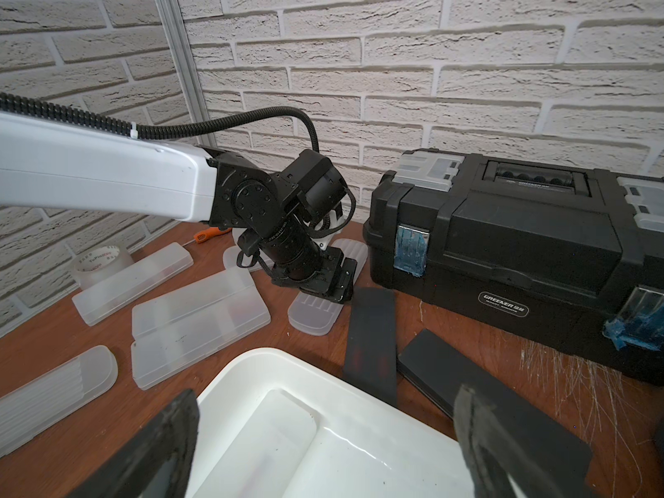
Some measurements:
pixel (x=394, y=379) distance from lens = 35 cm
pixel (x=64, y=125) or pixel (x=421, y=341) farther away = pixel (x=421, y=341)
camera-to-pixel (x=235, y=222) distance = 28 cm
pixel (x=395, y=479) vs pixel (x=243, y=103) nearer = pixel (x=395, y=479)
pixel (x=516, y=465)–pixel (x=394, y=379) distance = 30 cm
